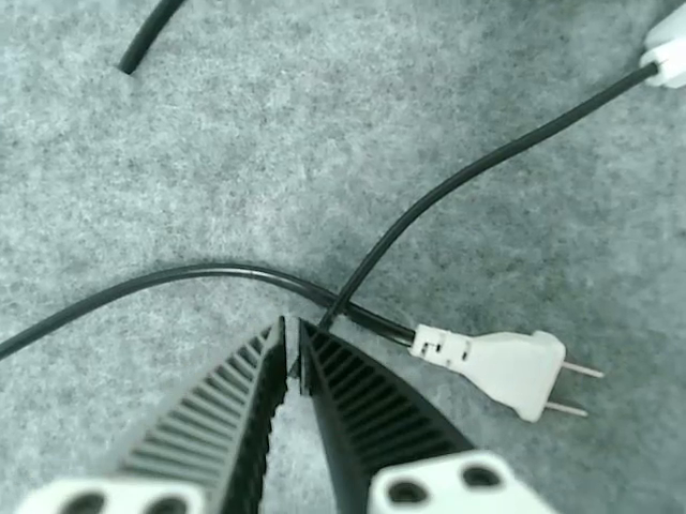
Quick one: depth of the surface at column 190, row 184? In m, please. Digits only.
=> 0.128
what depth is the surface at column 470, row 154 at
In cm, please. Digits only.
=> 12.5
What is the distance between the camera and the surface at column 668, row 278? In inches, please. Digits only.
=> 5.0
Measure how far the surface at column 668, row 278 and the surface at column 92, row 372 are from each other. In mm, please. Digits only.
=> 154
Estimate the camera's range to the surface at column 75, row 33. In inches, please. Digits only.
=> 5.1
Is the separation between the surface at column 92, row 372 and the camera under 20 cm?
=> yes
